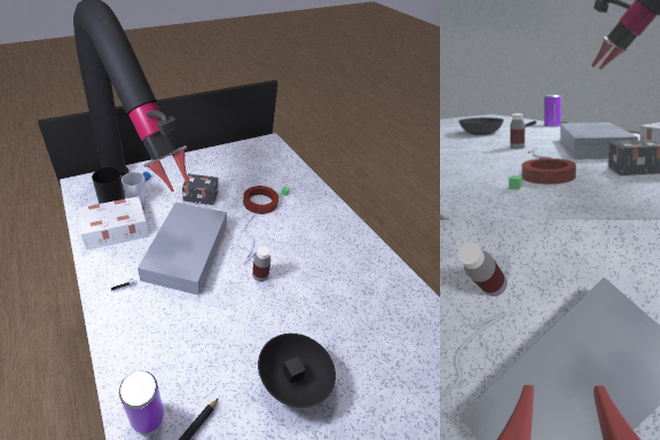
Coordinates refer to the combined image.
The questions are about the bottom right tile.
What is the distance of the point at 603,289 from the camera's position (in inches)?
13.17

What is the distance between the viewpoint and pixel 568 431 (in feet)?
0.98

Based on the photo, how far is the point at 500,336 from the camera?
15.52 inches

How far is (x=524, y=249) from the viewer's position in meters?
0.42

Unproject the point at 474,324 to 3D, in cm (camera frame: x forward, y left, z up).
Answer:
(40.6, 12.0, 1.0)

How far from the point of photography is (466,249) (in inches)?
12.98

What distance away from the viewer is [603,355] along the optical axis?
31.4cm

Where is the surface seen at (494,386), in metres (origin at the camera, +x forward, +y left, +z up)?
(0.323, 0.071, -0.073)

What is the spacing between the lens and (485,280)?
1.175 ft

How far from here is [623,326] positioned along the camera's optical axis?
1.048ft

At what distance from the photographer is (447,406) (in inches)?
14.90

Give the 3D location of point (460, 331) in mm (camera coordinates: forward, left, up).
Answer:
(406, 143, -2)
